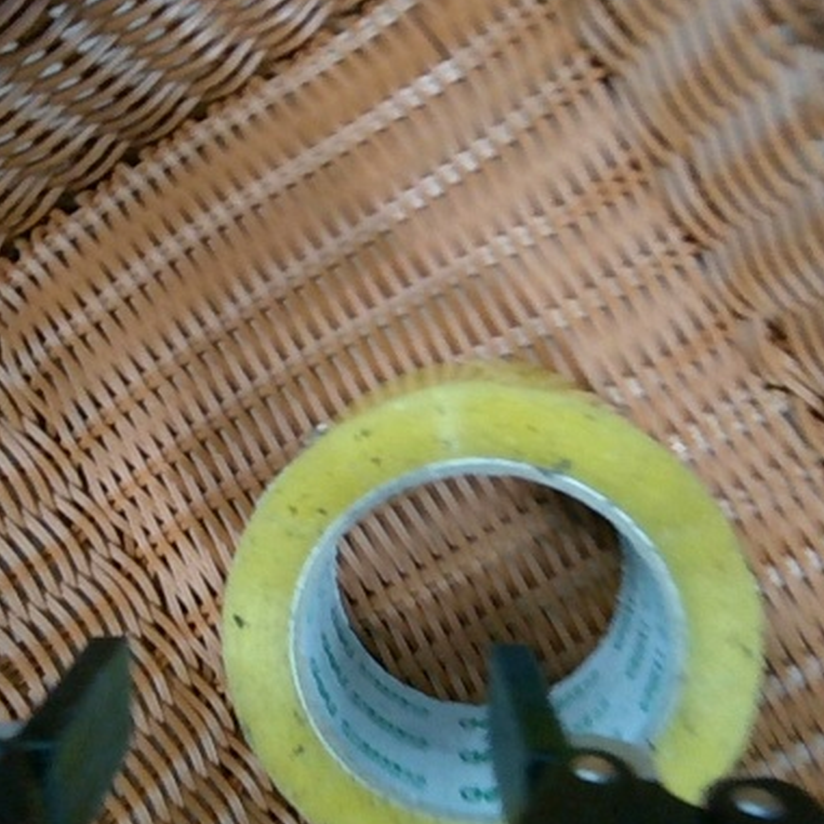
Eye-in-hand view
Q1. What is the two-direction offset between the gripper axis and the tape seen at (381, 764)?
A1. 1.5 cm right and 2.7 cm down

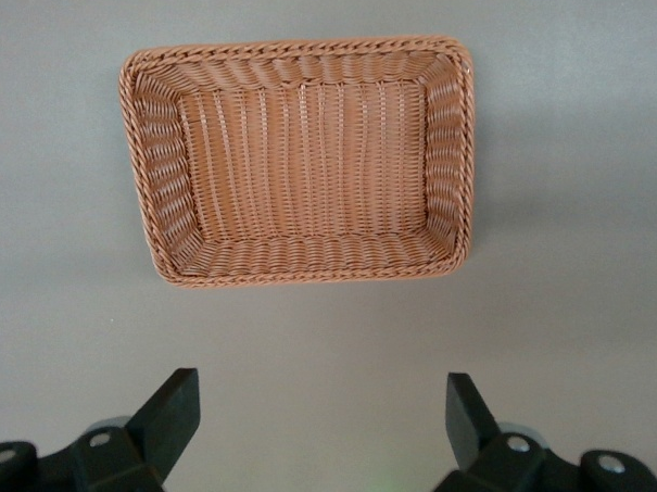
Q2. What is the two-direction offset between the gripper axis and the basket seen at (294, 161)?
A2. 5.3 cm left and 11.9 cm up

